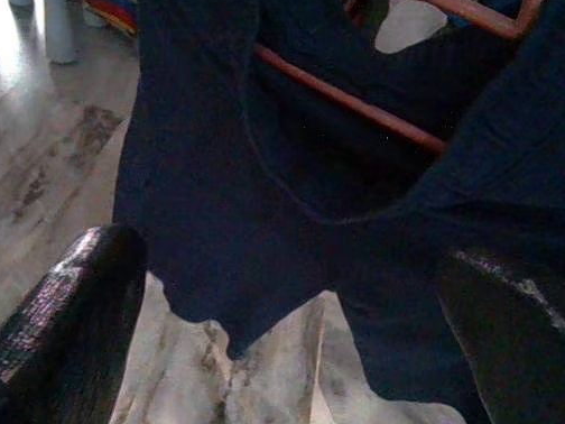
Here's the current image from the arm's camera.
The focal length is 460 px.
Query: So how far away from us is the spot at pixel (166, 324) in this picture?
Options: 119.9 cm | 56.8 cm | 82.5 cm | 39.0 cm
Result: 82.5 cm
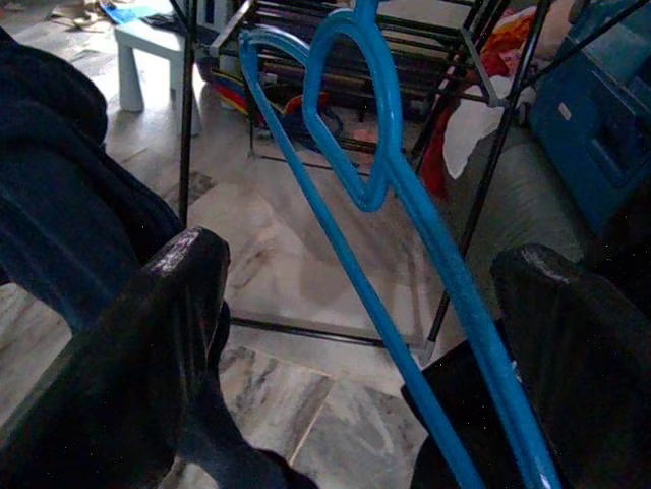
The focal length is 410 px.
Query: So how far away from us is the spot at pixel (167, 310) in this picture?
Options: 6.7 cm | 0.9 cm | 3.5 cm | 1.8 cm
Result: 6.7 cm
